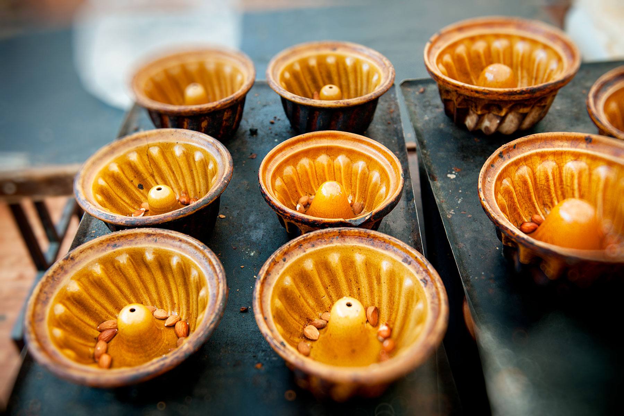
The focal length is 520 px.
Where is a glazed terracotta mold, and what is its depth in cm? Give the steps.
Location: (116, 288)
Endpoints: (26, 338), (219, 263)
Apparent size = √((219 − 26)² + (338 − 263)²) = 207 px
Real size ≈ 18.2 cm
Depth = focal length × real size ÷ apparent size = 520 × 18.2 ÷ 207 = 45.7 cm
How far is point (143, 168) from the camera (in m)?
0.592
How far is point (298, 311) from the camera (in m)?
0.465
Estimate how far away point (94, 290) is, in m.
0.471
